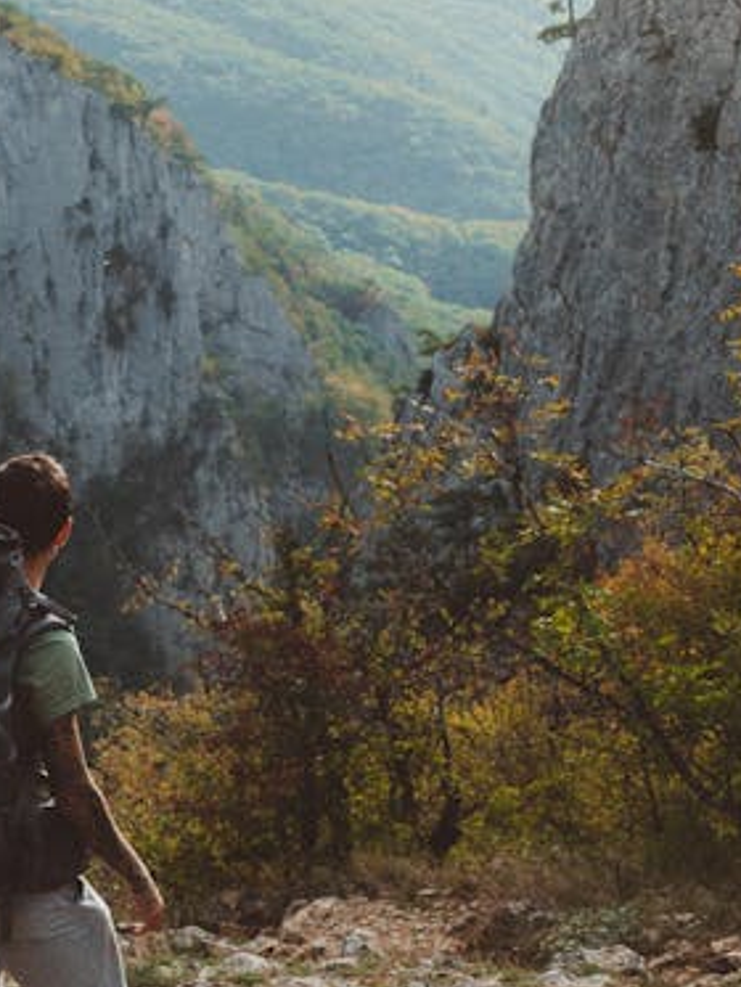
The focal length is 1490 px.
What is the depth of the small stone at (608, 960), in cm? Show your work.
Edges: (580, 960), (643, 960)
True size ≈ 32.5 cm
Size in pixels = 643 - 580 = 63 px
Distance from the camera = focal length * true size / size in pixels = 1490 * 32.5 / 63 = 768.7 cm
